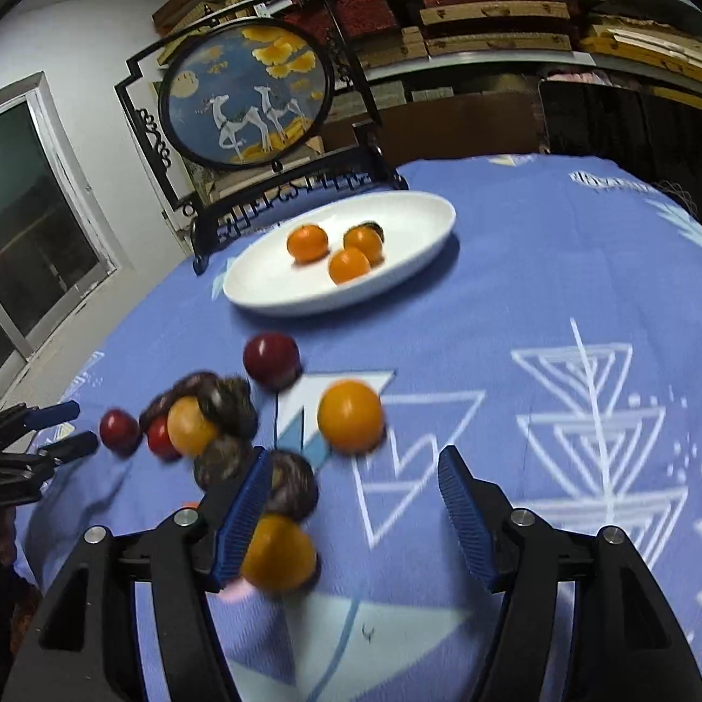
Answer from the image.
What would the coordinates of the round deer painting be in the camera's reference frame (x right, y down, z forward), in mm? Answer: -185, -467, 394
